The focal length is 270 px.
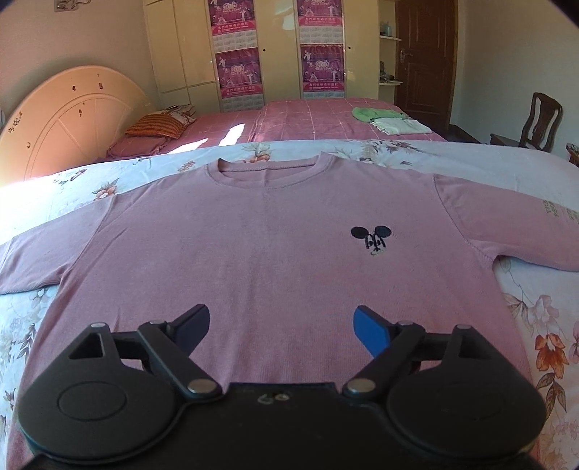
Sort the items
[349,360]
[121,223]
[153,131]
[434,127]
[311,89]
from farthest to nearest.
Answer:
1. [434,127]
2. [311,89]
3. [153,131]
4. [121,223]
5. [349,360]

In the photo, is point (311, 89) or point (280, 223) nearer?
point (280, 223)

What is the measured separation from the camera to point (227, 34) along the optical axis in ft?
5.82

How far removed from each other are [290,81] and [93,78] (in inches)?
65.51

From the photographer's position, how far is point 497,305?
19.2 centimetres

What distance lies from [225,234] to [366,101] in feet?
6.13

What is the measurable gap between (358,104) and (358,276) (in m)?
1.73

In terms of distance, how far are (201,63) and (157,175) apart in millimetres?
2193

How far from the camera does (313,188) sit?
0.35m

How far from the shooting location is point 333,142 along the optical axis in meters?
0.46

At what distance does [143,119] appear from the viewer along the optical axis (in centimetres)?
155.4

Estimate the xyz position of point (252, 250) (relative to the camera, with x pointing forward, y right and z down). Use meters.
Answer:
(0.277, -0.032, 0.005)

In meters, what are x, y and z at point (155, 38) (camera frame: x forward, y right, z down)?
(1.686, -1.161, -1.878)

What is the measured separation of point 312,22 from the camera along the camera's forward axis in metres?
1.71

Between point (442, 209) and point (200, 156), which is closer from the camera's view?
point (442, 209)

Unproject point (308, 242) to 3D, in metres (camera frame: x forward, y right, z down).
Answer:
(0.278, 0.026, -0.003)

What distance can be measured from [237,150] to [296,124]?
932 millimetres

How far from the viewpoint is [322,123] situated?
4.266ft

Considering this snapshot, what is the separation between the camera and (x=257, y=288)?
0.24 m

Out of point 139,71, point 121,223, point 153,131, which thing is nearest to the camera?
point 121,223

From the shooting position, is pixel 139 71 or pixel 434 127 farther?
pixel 434 127

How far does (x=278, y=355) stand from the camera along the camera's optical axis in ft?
0.62

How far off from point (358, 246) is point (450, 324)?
0.12 m
